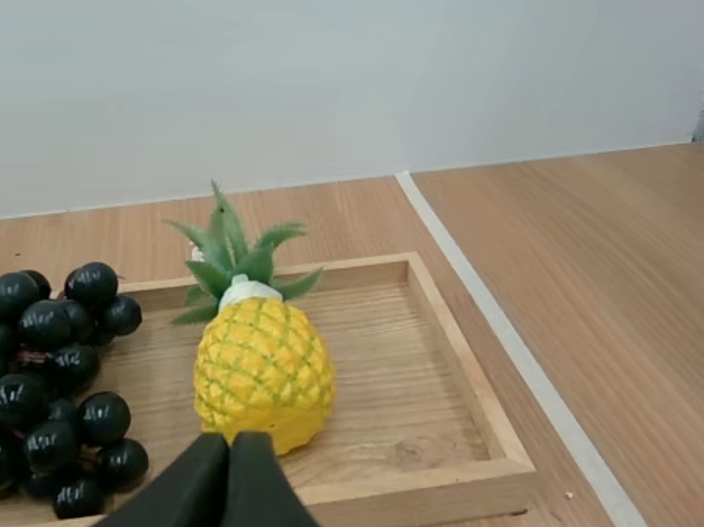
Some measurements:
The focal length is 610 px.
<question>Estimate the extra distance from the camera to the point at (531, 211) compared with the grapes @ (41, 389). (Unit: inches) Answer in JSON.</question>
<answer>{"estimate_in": 8.9}</answer>
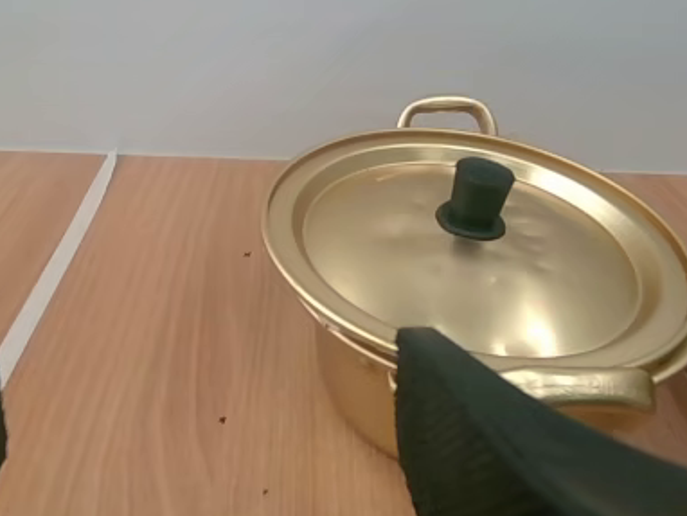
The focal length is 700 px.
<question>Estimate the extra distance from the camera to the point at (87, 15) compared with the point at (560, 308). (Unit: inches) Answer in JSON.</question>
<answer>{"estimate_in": 6.7}</answer>
